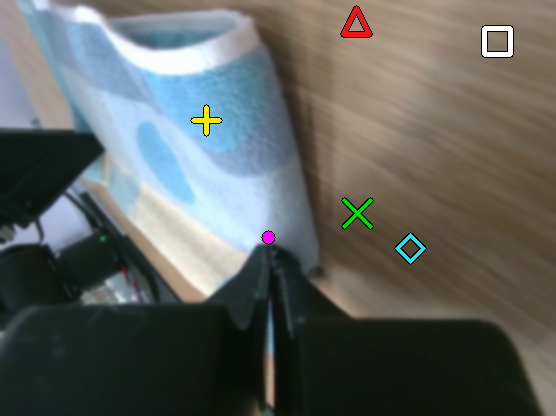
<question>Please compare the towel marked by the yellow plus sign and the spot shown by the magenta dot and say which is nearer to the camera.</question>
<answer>towel marked by the yellow plus sign</answer>
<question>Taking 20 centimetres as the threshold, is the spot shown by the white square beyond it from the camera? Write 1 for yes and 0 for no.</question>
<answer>0</answer>
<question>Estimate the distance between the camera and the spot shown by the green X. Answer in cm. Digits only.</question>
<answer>11.0</answer>
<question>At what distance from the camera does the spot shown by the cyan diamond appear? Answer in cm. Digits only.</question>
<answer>10.0</answer>
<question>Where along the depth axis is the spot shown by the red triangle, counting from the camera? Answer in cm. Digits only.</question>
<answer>8.0</answer>
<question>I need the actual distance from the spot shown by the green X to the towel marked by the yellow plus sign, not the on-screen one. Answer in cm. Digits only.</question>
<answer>5.5</answer>
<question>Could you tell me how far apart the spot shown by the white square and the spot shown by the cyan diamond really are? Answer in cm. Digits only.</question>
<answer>5.6</answer>
